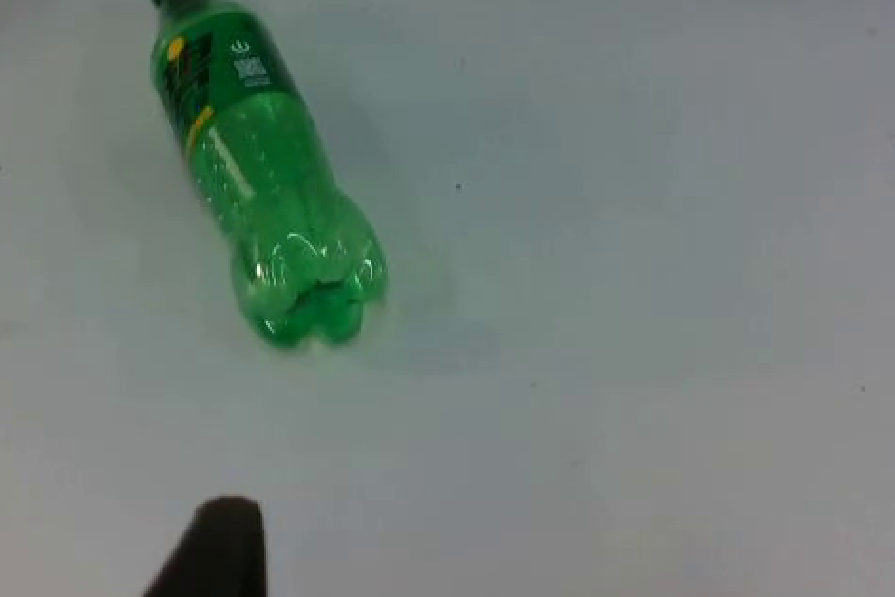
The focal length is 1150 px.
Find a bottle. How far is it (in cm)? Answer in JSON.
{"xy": [306, 250], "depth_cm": 44.9}
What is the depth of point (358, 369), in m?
0.46
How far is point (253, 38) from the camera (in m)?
0.51
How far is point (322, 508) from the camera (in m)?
0.42
